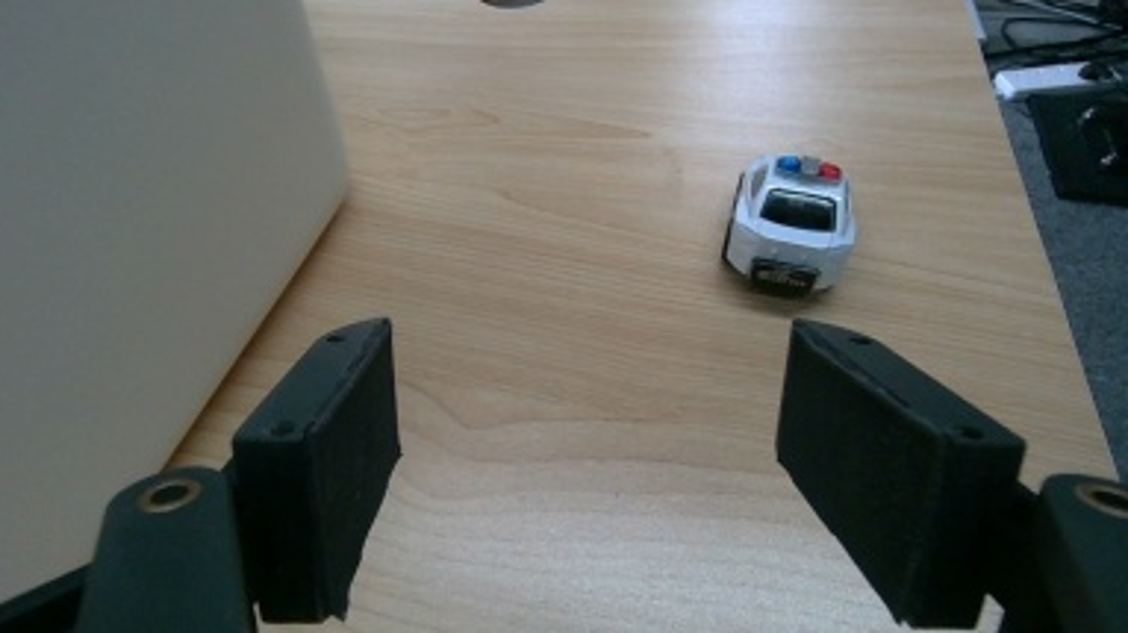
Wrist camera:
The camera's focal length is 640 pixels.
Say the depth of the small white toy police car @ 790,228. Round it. Approximately 0.21 meters
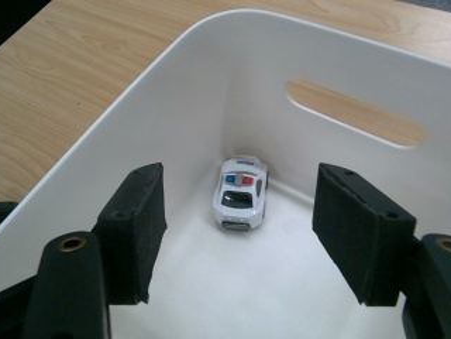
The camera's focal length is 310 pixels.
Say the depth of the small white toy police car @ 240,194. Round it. Approximately 0.23 meters
